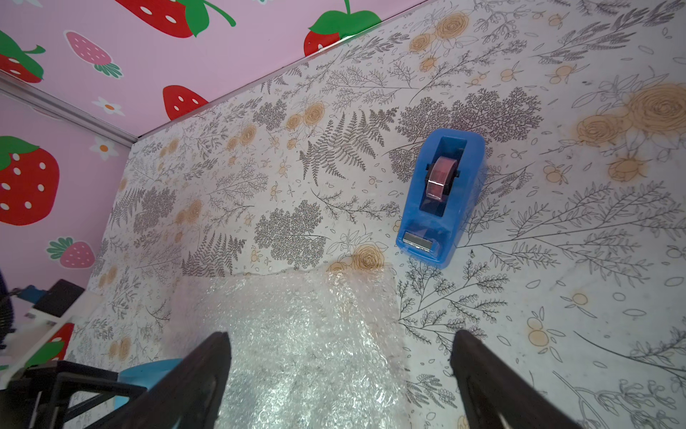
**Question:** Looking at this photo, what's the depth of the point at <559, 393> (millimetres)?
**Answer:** 180 mm

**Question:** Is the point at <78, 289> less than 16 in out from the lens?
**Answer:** yes

